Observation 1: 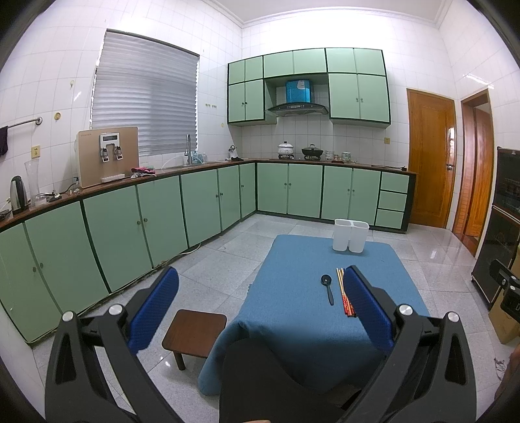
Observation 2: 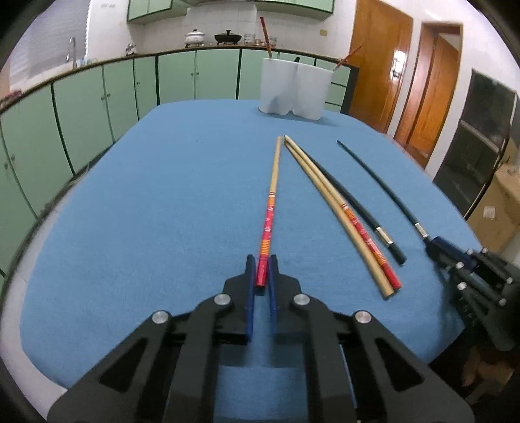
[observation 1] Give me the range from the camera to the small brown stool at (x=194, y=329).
70.8 cm.
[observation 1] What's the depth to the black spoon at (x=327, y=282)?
58.9 cm.
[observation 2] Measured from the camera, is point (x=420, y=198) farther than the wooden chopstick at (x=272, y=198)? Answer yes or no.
Yes.
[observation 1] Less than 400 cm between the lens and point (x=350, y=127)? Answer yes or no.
Yes.
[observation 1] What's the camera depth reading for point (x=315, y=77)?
220.2 cm.
